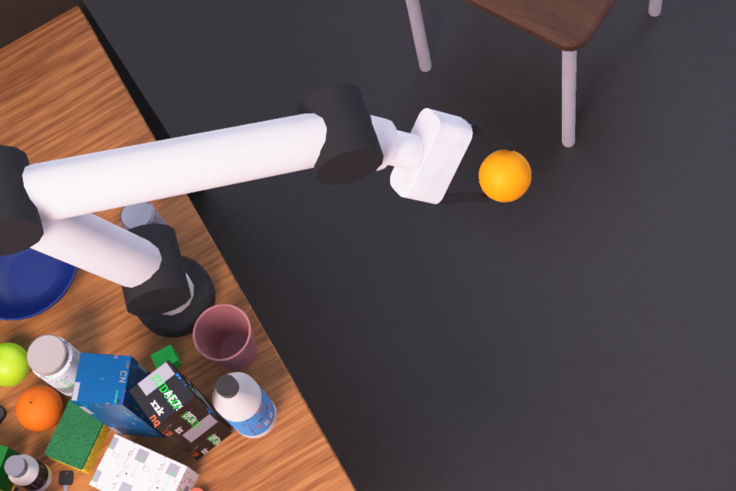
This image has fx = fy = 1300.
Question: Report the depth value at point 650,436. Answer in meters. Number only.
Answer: 2.6

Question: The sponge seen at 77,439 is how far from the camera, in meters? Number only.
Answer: 1.9

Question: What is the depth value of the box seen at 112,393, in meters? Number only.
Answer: 1.7

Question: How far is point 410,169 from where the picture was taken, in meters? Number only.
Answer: 1.8

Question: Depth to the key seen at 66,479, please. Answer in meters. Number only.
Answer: 1.9

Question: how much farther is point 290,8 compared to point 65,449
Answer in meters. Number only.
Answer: 1.2

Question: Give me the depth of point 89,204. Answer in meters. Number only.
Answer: 1.6

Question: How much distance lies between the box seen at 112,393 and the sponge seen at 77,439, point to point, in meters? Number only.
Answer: 0.2

